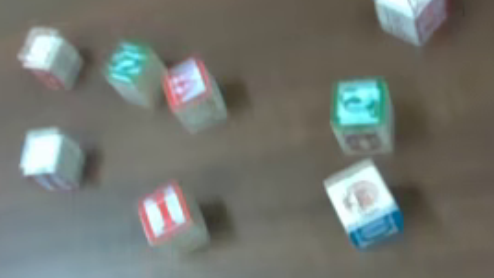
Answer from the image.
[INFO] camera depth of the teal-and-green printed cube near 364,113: 34.0 cm
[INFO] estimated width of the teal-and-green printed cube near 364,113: 3.3 cm
